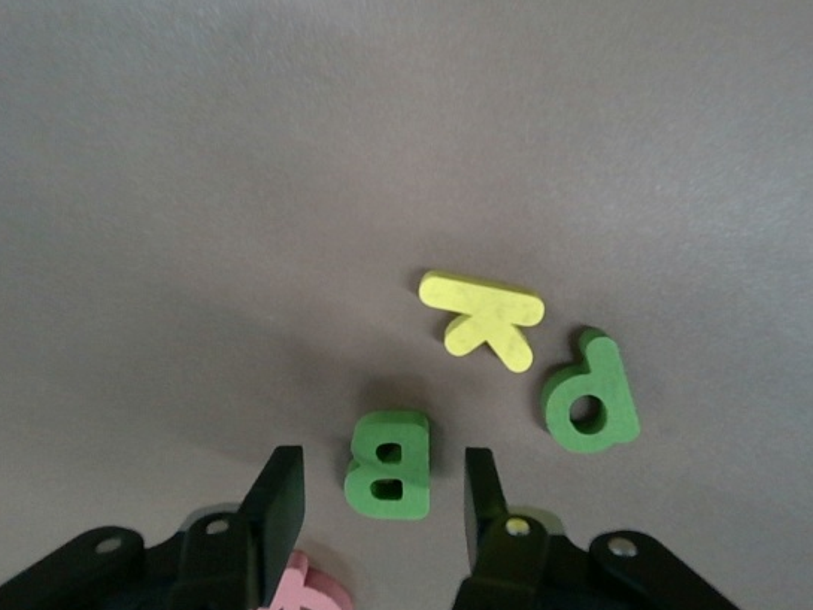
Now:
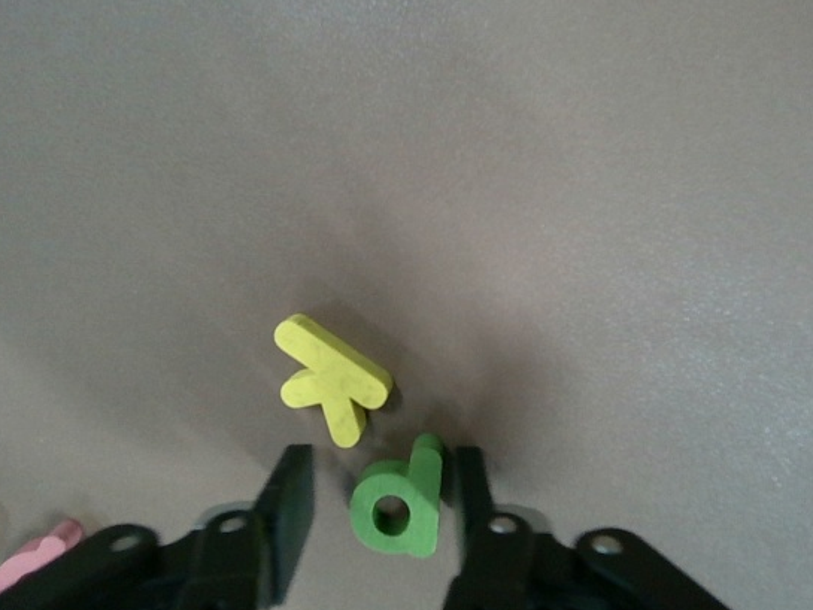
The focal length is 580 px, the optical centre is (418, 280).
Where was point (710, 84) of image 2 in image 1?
out of view
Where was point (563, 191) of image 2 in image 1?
[631, 55]
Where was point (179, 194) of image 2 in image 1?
[282, 208]
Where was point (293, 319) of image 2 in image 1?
[430, 275]
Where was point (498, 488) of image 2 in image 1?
[673, 351]
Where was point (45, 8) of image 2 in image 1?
[98, 92]
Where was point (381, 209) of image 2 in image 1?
[471, 142]
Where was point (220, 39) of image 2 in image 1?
[265, 51]
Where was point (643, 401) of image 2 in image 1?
[776, 215]
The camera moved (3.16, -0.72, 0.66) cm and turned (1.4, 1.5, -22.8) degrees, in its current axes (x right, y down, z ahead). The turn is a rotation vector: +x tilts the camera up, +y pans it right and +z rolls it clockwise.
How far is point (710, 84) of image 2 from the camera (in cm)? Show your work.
Same point in image 1: out of view, so can't triangulate
Depth: about 13.1 cm
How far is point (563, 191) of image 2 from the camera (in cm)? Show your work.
Same point in image 1: (631, 55)
Lens distortion: small
Without the rotation = (631, 55) rotated by (-1.4, -1.5, 22.8) degrees = (679, 168)
Disparity in x = 679 - 563 = 116 px
Pixels from centre = 679 - 418 = 261 px
Depth = (focal length * move right - pixels from centre * move ahead) / disparity = (580 * 3.16 - 261 * 0.66) / 116 = (1832.8 - 172.26) / 116 = 1660.54 / 116 = 14.3 cm
